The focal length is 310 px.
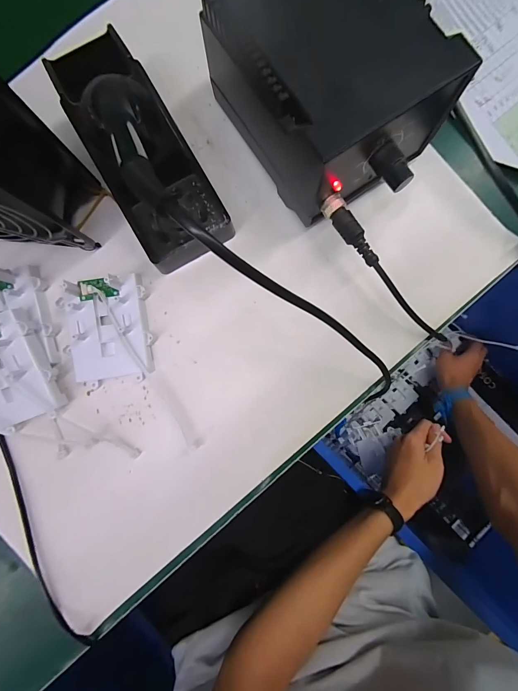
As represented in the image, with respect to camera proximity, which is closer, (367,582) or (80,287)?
(80,287)

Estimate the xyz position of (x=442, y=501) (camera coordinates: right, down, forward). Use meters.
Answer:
(0.402, 0.338, 0.665)

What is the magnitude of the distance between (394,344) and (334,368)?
54 mm

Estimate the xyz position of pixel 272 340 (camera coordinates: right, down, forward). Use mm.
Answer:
(13, -4, 267)

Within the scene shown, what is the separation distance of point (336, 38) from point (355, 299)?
16.7 cm

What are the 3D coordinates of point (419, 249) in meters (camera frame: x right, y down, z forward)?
(0.144, -0.085, 0.272)

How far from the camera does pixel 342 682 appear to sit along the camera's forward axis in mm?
300

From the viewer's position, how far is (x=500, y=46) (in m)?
0.264

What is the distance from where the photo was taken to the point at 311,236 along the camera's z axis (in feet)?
0.867

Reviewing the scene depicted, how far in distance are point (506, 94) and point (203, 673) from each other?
671 millimetres

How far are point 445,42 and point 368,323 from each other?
181mm

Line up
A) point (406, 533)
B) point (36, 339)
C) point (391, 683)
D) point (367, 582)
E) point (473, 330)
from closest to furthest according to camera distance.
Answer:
1. point (36, 339)
2. point (391, 683)
3. point (367, 582)
4. point (406, 533)
5. point (473, 330)

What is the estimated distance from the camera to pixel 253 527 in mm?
395

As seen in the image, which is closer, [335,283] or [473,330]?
[335,283]

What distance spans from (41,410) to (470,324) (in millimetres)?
740

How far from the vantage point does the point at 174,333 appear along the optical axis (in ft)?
0.866

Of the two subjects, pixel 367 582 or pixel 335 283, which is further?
pixel 367 582

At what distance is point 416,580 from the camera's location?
1.202 feet

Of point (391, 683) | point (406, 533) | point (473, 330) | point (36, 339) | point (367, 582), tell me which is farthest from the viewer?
point (473, 330)

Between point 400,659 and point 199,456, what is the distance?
26.3cm

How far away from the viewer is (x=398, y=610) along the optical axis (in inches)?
13.53

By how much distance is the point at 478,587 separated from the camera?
0.616 m

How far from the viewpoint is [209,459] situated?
26.1cm
